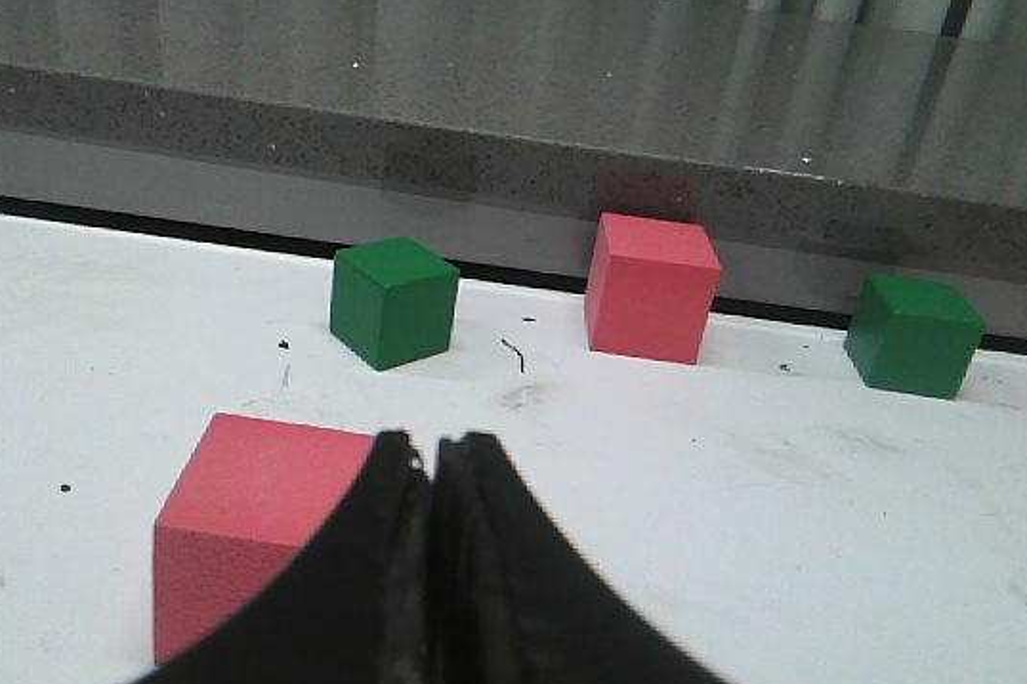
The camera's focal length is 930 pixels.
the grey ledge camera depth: 586 mm
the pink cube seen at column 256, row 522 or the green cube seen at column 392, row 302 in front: the pink cube
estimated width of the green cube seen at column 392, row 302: 64 mm
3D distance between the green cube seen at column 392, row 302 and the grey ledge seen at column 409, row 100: 175 mm
